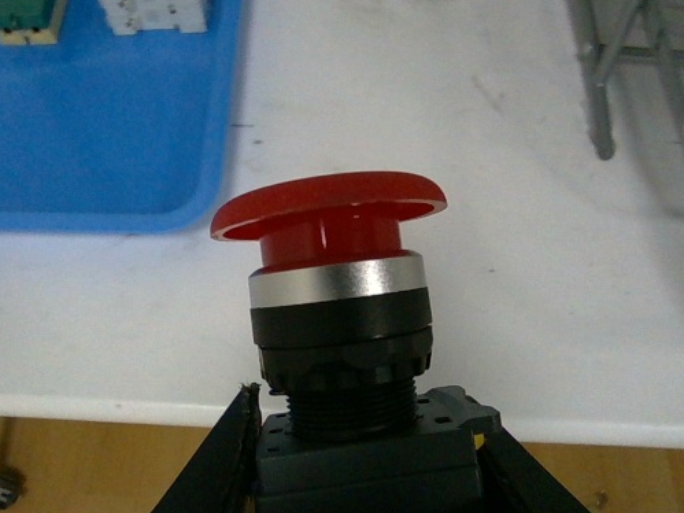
The button @ (337, 336) and the spot at (7, 324) sit about 0.311 meters from each other.
Measured from the camera, the farther of the button @ (337, 336) and the spot at (185, 120) is the spot at (185, 120).
Between the spot at (185, 120) and the spot at (514, 425), the distance is 0.295 meters.
